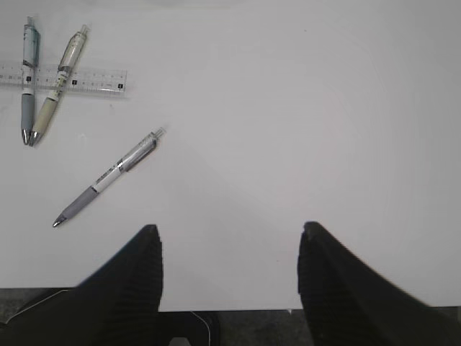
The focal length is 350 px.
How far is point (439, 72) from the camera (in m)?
0.411
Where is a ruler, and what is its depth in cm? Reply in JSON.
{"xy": [88, 81], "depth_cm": 39.2}
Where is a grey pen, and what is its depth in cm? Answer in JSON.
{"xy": [31, 42], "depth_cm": 39.7}
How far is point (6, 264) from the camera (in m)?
0.364
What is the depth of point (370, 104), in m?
0.403
